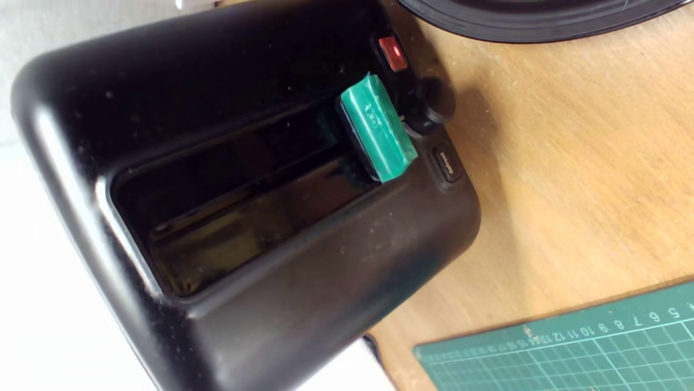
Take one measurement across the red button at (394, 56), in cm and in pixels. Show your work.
Physical size ≈ 2.6 cm
Edges: (385, 37), (402, 70)
Apparent size = √((402 − 385)² + (70 − 37)²) = 37 px
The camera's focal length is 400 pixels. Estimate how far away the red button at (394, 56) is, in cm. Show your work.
Distance = focal length × physical size ÷ apparent size = 400 × 2.6 ÷ 37 = 28.1 cm
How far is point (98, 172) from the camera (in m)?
0.175
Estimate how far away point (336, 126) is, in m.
0.247
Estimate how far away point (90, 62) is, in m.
0.186
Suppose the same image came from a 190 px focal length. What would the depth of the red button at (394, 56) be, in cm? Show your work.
Distance = focal length × physical size ÷ apparent size = 190 × 2.6 ÷ 37 = 13.4 cm
